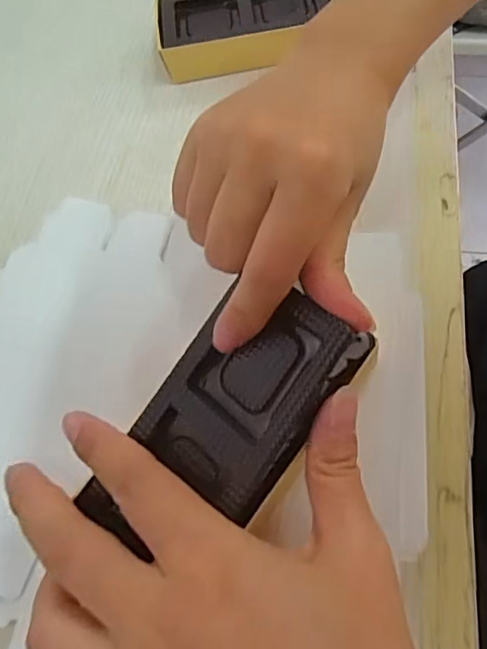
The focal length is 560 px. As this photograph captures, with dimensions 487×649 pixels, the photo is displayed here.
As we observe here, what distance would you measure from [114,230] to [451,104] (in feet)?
0.689

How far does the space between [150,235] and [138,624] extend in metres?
0.157

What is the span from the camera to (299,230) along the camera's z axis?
0.175 metres

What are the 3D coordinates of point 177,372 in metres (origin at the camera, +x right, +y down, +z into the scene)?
(-0.022, 0.014, 0.217)

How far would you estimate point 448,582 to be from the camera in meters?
0.248

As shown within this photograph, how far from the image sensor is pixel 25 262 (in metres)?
0.287

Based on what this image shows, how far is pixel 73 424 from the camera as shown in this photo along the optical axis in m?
0.224

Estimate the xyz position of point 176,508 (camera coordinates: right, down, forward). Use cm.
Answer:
(-1.8, 5.3, 19.9)

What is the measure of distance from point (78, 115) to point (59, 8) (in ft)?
0.338

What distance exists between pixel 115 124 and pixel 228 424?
9.40 inches

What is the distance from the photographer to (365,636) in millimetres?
175

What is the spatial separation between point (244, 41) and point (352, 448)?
0.248 m

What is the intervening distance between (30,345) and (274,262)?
146mm

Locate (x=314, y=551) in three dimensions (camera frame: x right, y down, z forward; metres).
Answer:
(0.024, 0.065, 0.190)

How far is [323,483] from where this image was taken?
19.6 centimetres

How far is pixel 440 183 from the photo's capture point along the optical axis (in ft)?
0.967

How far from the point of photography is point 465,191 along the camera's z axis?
1.034m

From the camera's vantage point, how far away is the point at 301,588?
183 mm
